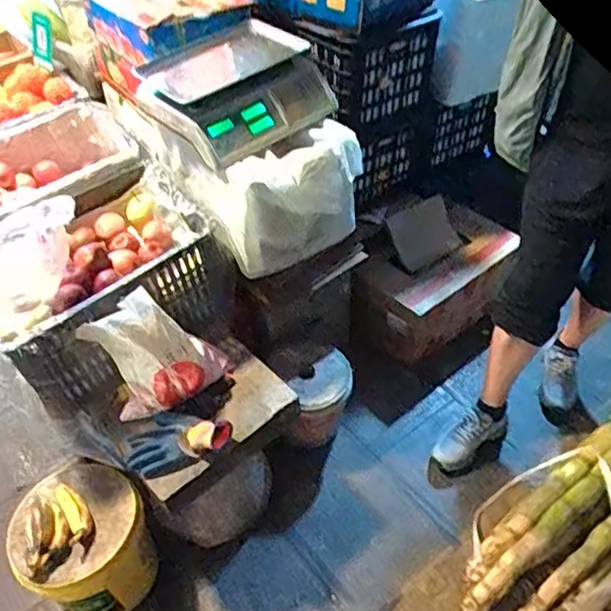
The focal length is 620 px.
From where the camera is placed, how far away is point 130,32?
1.487m

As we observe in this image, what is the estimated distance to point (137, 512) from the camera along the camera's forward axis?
4.190ft

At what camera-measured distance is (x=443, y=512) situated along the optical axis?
1.550m

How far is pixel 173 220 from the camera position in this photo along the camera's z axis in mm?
1461

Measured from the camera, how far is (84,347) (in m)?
1.314

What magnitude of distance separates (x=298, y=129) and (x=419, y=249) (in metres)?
0.719

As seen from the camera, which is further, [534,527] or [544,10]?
[534,527]

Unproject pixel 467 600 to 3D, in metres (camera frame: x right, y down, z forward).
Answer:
(0.338, 0.618, 1.296)

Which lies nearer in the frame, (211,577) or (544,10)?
(544,10)

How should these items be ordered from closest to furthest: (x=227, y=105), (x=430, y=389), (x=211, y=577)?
(x=227, y=105) → (x=211, y=577) → (x=430, y=389)

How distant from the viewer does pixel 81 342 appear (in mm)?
1285

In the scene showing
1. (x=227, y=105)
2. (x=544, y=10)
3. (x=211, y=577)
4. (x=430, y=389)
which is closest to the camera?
(x=544, y=10)

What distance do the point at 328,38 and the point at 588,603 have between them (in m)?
1.387

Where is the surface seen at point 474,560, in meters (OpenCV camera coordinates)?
(0.378, 0.572, 1.390)

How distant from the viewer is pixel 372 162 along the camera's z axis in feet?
5.801

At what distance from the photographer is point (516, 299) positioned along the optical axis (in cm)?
152.1

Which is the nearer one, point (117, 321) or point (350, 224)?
point (117, 321)

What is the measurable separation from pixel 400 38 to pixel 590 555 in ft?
4.247

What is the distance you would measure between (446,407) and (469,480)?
0.203 meters

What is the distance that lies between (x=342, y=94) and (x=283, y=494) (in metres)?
1.035

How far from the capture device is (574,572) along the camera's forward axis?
4.438ft

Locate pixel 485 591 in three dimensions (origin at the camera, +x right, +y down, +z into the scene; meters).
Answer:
(0.377, 0.598, 1.297)

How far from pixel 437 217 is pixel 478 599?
3.609 feet
